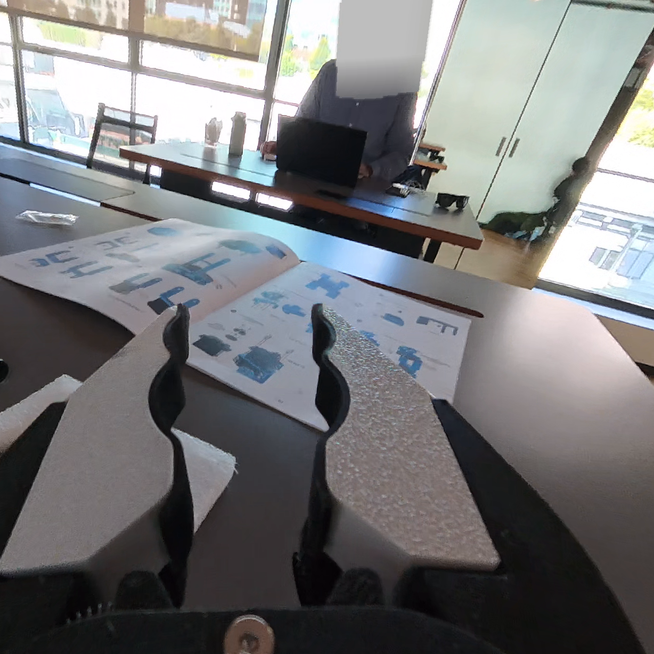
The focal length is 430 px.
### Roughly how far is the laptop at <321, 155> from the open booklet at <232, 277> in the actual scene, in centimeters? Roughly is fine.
about 127 cm

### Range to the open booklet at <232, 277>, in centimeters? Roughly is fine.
about 43 cm

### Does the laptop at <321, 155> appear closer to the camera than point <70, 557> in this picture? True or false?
false

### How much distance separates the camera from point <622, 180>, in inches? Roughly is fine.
about 130 in

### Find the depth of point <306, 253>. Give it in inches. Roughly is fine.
about 23 in

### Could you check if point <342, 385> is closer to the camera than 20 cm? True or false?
true

